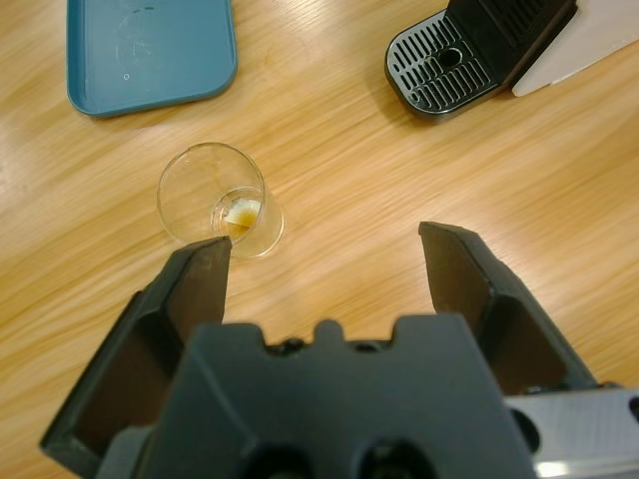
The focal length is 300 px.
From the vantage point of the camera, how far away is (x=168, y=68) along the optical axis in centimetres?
28.6

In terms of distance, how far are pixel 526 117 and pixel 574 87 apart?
0.185ft

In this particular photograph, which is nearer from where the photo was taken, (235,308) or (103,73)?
(235,308)

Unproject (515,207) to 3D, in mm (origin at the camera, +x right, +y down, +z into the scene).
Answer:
(168, -46, 262)

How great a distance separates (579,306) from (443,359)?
0.28m

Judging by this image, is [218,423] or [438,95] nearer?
[218,423]

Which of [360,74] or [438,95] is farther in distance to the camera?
[360,74]

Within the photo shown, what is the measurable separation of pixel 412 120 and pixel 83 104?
0.32 meters

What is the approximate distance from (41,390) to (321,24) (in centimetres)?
43.8

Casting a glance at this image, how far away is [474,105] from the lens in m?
0.26

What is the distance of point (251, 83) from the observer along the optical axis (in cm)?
28.4

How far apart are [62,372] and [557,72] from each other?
51.5 centimetres

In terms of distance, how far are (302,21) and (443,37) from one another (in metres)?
0.14

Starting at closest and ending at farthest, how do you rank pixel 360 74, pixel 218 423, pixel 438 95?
pixel 218 423 < pixel 438 95 < pixel 360 74

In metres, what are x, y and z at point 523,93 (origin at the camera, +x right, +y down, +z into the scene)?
(0.175, -0.147, 0.261)

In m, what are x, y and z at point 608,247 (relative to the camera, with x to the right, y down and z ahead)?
(0.247, -0.009, 0.255)

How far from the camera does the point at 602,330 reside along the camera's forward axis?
0.25m

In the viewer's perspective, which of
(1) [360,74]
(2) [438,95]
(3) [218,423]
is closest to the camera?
(3) [218,423]

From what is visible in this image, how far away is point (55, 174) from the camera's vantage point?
28.6cm

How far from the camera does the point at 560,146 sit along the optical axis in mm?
265

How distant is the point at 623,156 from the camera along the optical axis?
0.26 m

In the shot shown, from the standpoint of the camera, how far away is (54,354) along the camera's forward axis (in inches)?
10.67

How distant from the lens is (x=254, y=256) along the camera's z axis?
26.8 cm
